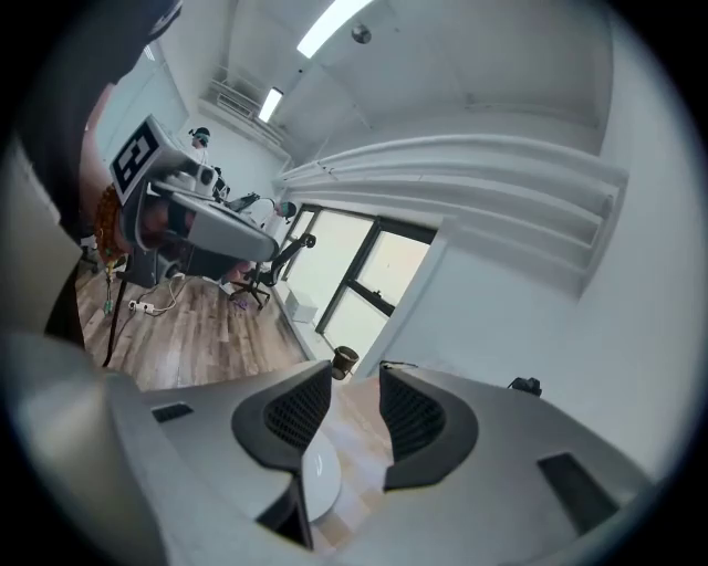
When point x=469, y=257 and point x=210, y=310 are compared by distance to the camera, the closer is point x=469, y=257.
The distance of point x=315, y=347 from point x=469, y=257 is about 1.82 meters.
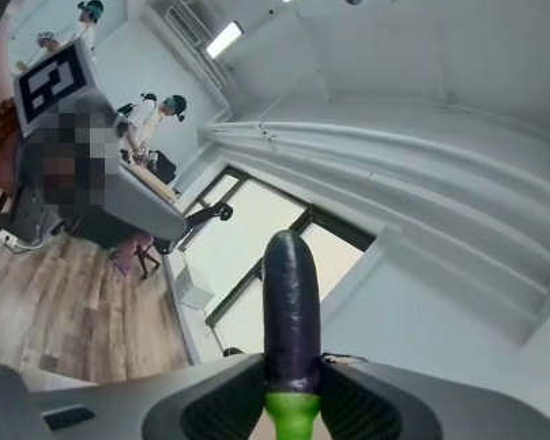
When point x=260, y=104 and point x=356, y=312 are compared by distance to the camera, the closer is point x=356, y=312.
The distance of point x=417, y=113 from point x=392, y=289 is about 1.72 meters.
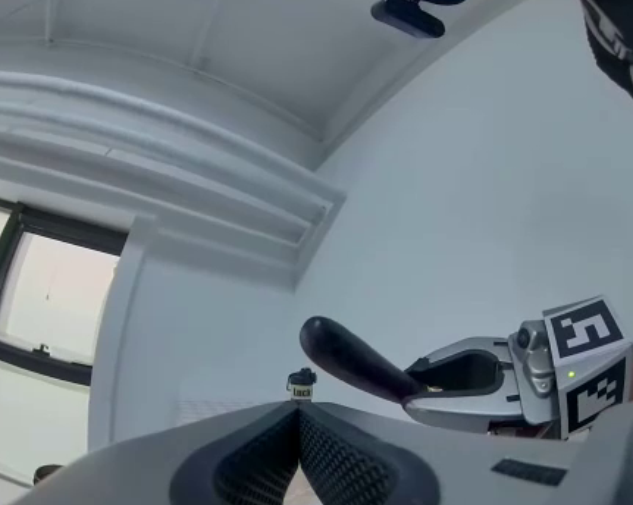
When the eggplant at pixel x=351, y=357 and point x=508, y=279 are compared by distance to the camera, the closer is the eggplant at pixel x=351, y=357.
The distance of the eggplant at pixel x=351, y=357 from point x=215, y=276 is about 1.21 meters.
